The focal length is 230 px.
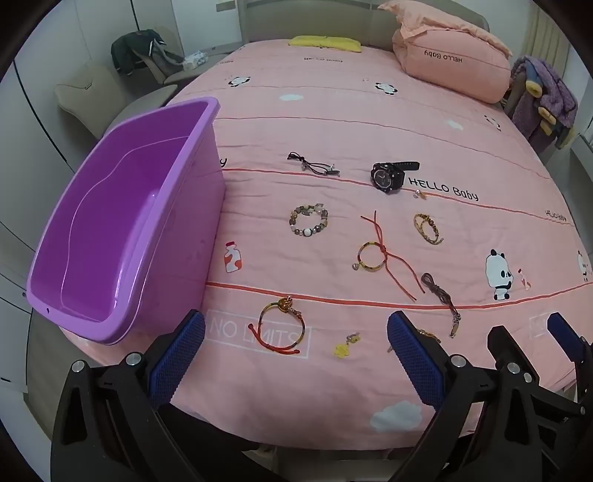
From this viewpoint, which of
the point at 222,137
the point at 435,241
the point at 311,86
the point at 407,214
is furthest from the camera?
the point at 311,86

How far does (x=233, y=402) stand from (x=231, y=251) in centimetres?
23.1

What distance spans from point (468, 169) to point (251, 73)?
0.916 metres

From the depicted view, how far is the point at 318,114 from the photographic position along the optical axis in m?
0.562

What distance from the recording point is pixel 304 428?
0.231 meters

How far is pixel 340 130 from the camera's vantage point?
0.519 meters

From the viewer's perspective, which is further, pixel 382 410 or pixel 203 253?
pixel 203 253

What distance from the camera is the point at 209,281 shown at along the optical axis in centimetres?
33.2

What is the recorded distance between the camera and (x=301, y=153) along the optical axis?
1.544 feet

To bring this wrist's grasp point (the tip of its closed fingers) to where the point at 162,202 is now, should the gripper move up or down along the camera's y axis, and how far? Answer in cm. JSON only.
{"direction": "up", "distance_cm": 7.5}

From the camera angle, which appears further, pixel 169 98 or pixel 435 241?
pixel 169 98

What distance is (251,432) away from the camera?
0.229 m

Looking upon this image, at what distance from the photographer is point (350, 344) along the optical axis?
0.281m

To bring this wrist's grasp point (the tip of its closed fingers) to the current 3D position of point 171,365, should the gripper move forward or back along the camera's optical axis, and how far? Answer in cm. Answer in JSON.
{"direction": "back", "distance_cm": 6.0}

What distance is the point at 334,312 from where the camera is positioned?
30.5cm

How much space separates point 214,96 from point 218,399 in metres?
0.897

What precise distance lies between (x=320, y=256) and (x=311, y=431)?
10.17 inches

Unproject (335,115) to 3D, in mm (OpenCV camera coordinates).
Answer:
(108, -377, 559)

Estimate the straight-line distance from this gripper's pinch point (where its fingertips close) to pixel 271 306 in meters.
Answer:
0.191

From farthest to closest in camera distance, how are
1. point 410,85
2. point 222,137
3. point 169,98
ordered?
point 169,98 → point 410,85 → point 222,137

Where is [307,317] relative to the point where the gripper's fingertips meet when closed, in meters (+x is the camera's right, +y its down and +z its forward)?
(0.014, 0.061, 0.173)

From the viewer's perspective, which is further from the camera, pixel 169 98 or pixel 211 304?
pixel 169 98

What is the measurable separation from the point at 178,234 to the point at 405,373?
34.0cm

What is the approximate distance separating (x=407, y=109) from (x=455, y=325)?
68.0cm

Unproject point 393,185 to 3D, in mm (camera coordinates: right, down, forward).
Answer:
(185, -121, 396)

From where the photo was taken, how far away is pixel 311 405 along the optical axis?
24.6cm

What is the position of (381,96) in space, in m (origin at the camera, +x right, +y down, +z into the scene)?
(0.299, -0.543, 0.639)
